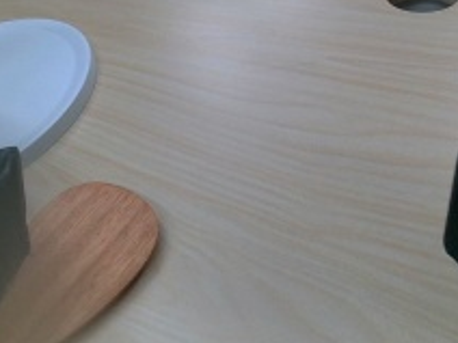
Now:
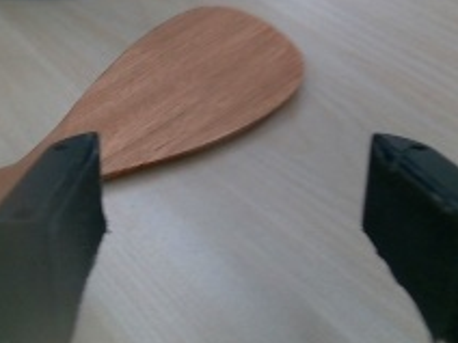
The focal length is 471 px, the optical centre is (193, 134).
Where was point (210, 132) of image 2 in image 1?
[89, 309]
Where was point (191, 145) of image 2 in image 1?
[75, 326]
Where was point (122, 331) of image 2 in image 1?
out of view
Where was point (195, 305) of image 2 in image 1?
out of view
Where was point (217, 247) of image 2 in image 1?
out of view
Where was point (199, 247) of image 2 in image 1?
out of view
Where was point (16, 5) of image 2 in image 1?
out of view
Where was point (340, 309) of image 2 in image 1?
out of view
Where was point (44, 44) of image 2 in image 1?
out of view
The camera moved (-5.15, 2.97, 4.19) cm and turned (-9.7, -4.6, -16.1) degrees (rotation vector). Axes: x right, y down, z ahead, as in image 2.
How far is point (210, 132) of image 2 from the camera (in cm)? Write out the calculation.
Match in image 1: (89, 309)
Lens distortion: small
Without the rotation = (89, 309) rotated by (9.7, 4.6, 16.1) degrees = (100, 194)
Disparity in x = 100 − 210 = -110 px
Pixels from centre = 100 − 193 = -93 px
Depth = (focal length × move right − pixels from centre × move ahead) ÷ disparity = (471 × (-5.15) − (-93) × 4.19) ÷ (-110) = (-2425.65 − (-389.67)) ÷ (-110) = -2035.98 ÷ (-110) = 18.5 cm
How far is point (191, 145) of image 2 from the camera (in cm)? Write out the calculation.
Match in image 1: (75, 326)
Lens distortion: small
Without the rotation = (75, 326) rotated by (9.7, 4.6, 16.1) degrees = (84, 205)
Disparity in x = 84 − 191 = -107 px
Pixels from centre = 84 − 193 = -109 px
Depth = (focal length × move right − pixels from centre × move ahead) ÷ disparity = (471 × (-5.15) − (-109) × 4.19) ÷ (-107) = (-2425.65 − (-456.71)) ÷ (-107) = -1968.94 ÷ (-107) = 18.4 cm
